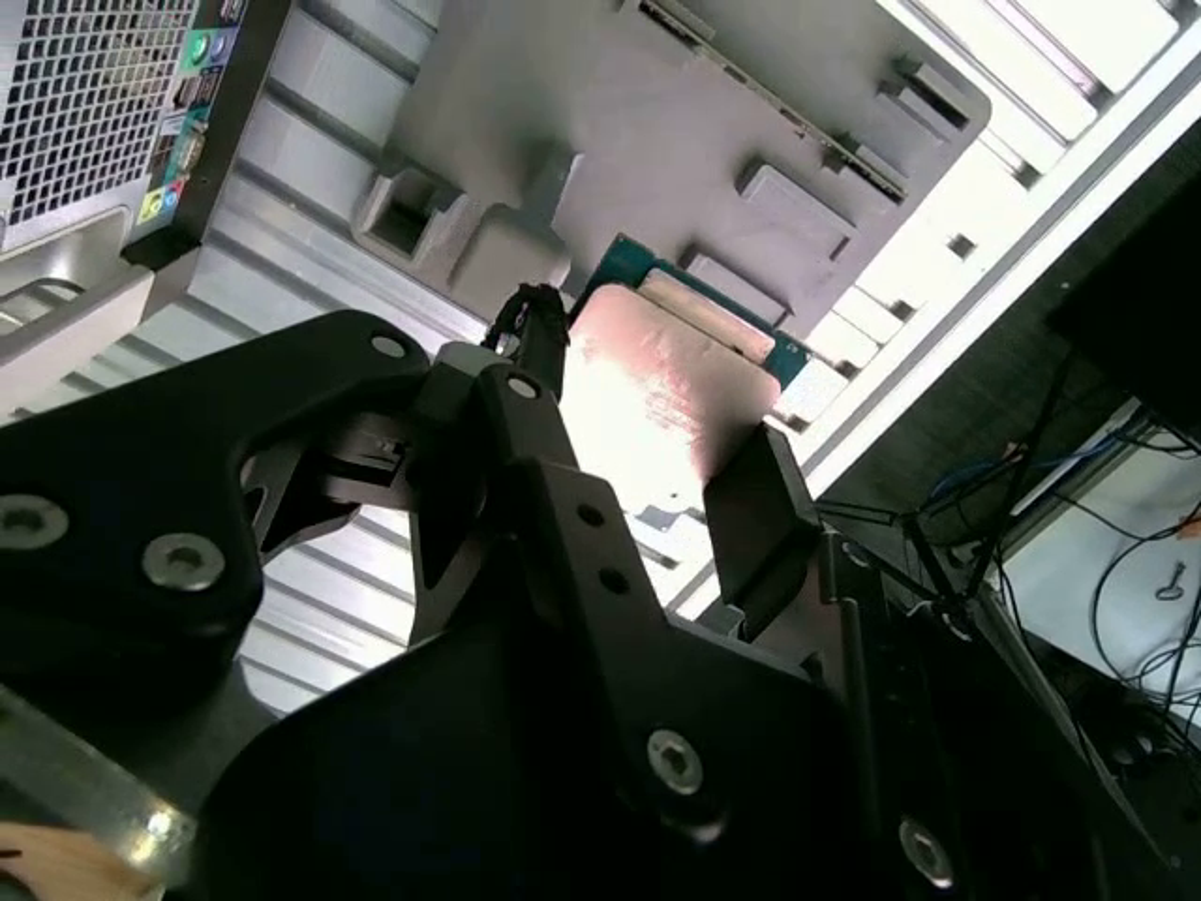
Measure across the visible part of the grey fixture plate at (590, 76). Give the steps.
Physical span ≈ 23.2 cm
Edge pixels: (415, 85), (929, 187)
Apparent span = √((929 - 415)² + (187 - 85)²) = 524 px
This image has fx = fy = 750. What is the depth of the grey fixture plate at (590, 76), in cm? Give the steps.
Depth = focal length · physical span / apparent span = 750 · 23.2 / 524 = 33.2 cm
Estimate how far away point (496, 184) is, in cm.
33.9
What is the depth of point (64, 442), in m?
0.07
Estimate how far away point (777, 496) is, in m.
0.14
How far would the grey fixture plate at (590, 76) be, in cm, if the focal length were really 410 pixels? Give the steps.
Depth = focal length · physical span / apparent span = 410 · 23.2 / 524 = 18.2 cm
